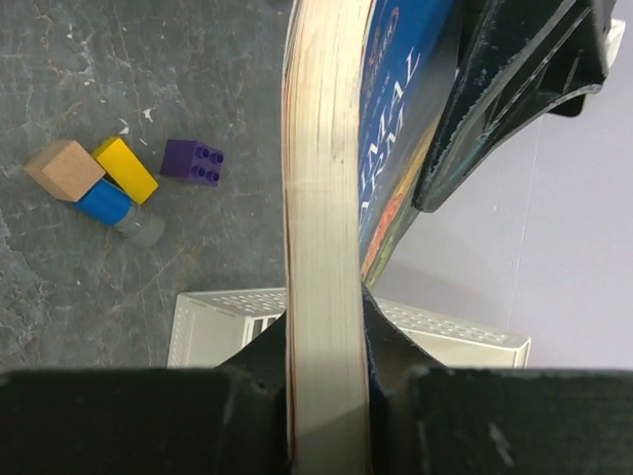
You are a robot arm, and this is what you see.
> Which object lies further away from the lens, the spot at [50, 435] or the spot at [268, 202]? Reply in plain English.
It would be the spot at [268, 202].
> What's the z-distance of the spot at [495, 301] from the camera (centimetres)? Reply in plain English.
I'd say 58.5 cm.
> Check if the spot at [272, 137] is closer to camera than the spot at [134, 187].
no
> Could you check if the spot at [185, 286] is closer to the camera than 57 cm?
yes
